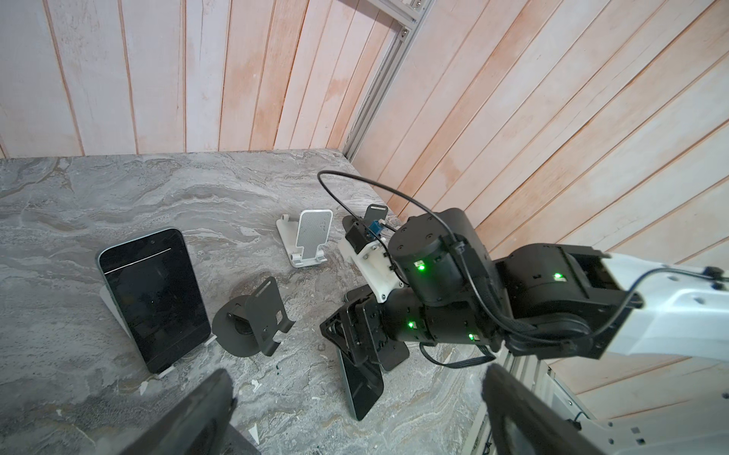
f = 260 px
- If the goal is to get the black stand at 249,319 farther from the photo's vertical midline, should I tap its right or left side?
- Right.
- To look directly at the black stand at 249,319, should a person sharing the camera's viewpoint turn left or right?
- Left.
